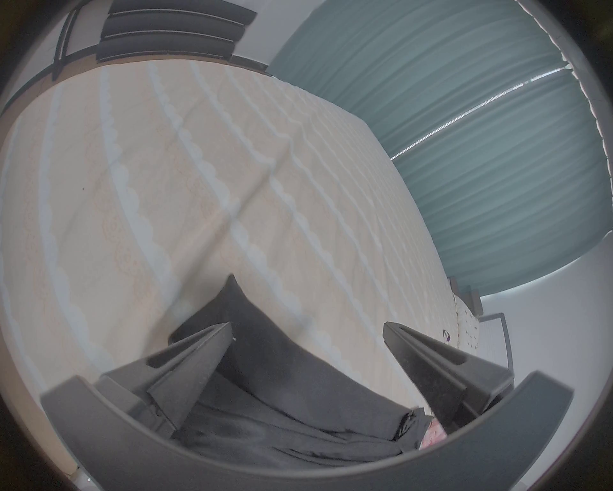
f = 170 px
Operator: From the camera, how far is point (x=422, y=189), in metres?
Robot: 1.187 metres
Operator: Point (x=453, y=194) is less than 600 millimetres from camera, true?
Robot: no
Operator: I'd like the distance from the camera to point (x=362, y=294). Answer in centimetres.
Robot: 23.6 centimetres
